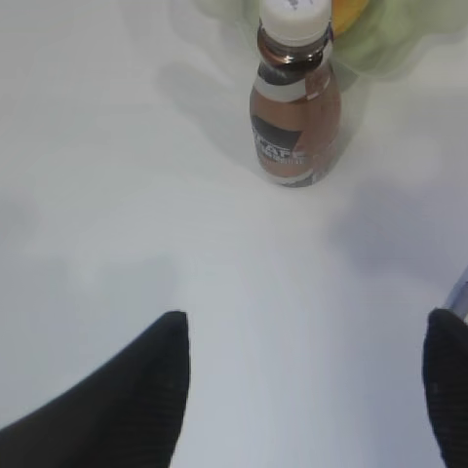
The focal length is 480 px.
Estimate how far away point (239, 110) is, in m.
0.380
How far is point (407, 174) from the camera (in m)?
0.363
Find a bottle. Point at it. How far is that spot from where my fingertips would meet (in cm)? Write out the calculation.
Where the fingertips would meet: pixel (306, 344), depth ≈ 12.0 cm
Bottle: pixel (295, 97), depth ≈ 25.6 cm
Ahead = object depth - fingertip depth = 25.6 - 12.0 = 13.6 cm
Right of the fingertips ≈ -0.3 cm
Down from the fingertips ≈ -9.6 cm
Straight-line distance = sqrt(ahead^2 + right^2 + down^2) = sqrt(13.6^2 + (-0.3)^2 + (-9.6)^2) = 16.6 cm
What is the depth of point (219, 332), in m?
0.327
